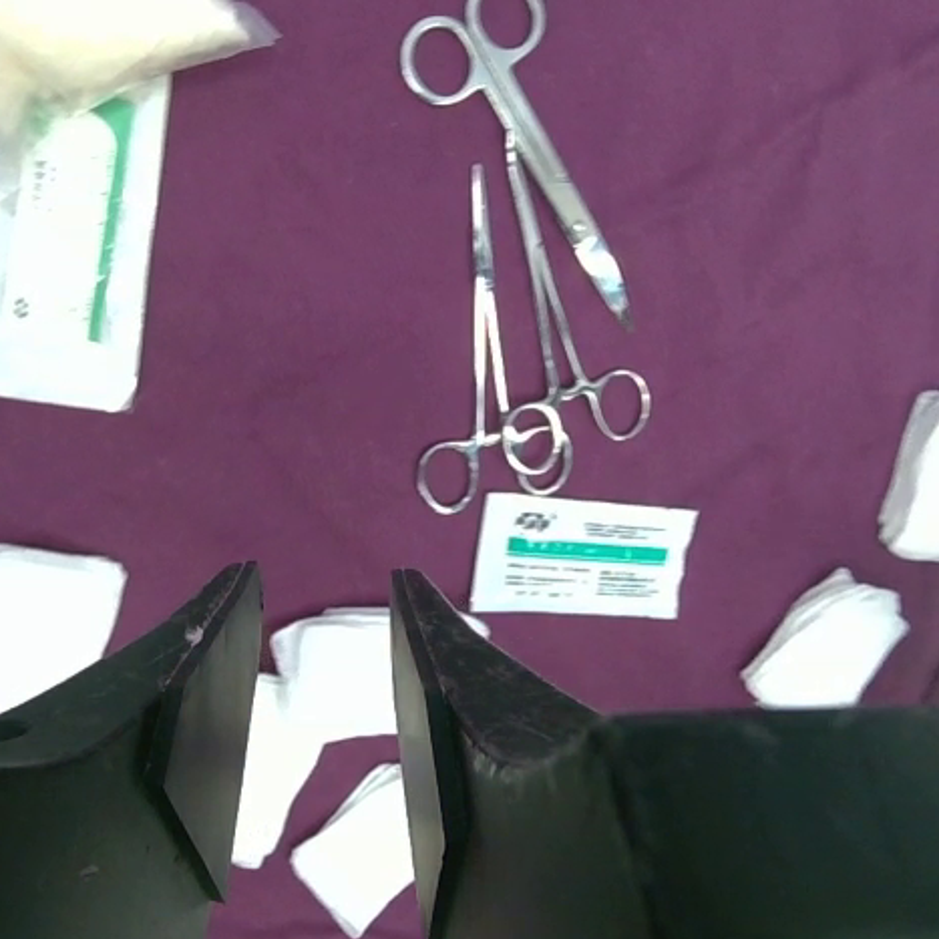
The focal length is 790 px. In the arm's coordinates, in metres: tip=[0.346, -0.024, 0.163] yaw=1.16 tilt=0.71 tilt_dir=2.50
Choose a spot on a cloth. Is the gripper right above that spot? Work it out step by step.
Cloth: pixel (935, 513)
Going straight down, the gripper lands at: (260, 460)
Offset right in the image ≈ 0.286 m
Offset up in the image ≈ -0.031 m
Image right, in the arm's axes = (cos(yaw), sin(yaw)) = (cos(1.16), sin(1.16)) = (0.399, 0.917)
Image up, in the arm's axes = (-sin(yaw), cos(yaw)) = (-0.917, 0.399)
Move = offset right × image right + offset up × image up = 0.286 × (0.399, 0.917) + (-0.031) × (-0.917, 0.399) = (0.143, 0.250) m
Goal = tip + move = (0.346, -0.024) + (0.143, 0.250) = (0.489, 0.226) m
Distance to move = √(0.143² + 0.250²) = 0.288 m
Lined up (within 0.02 m)? 0.288 ≥ 0.02, so no
